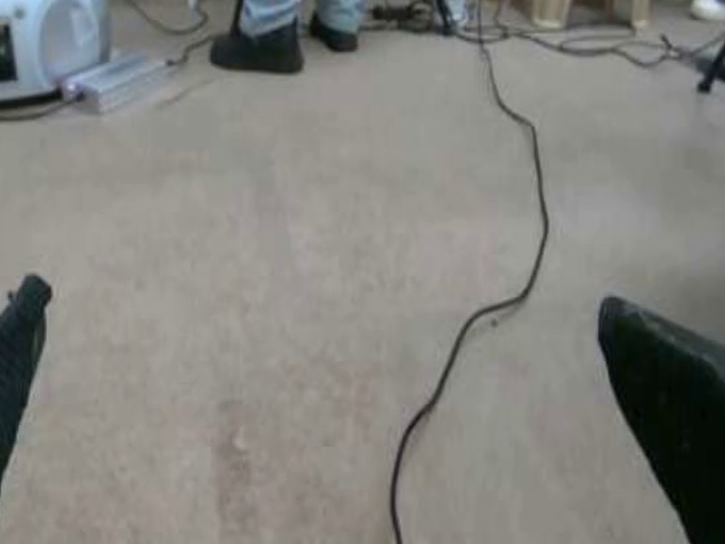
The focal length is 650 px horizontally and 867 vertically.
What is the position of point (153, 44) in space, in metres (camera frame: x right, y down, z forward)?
(-0.621, -0.504, 1.905)

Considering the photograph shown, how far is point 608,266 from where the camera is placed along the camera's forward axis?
1.055 meters

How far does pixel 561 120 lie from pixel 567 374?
811 mm

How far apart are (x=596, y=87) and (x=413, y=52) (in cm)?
49.5

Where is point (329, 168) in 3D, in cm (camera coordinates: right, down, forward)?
(-6.8, -14.7, 128.3)

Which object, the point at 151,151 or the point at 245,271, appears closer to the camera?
the point at 245,271

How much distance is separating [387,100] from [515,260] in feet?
2.130

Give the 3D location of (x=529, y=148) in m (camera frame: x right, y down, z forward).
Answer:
(0.337, -0.186, 1.413)

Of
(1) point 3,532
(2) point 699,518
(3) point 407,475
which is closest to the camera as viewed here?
(2) point 699,518

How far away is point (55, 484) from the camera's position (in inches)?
24.88

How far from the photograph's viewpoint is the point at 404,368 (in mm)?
825

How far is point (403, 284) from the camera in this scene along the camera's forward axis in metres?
0.977

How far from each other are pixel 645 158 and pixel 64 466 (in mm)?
1195

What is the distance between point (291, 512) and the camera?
63.3 centimetres

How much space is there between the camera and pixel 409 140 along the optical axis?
1413 mm

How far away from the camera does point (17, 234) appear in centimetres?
102.5

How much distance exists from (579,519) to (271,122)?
1.002 meters

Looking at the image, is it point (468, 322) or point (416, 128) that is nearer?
point (468, 322)

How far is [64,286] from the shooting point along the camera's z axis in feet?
2.998

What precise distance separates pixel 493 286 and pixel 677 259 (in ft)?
1.023

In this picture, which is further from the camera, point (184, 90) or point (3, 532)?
point (184, 90)

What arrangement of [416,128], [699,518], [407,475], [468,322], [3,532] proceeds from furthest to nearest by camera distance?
1. [416,128]
2. [468,322]
3. [407,475]
4. [3,532]
5. [699,518]

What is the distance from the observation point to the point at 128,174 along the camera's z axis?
121.9cm
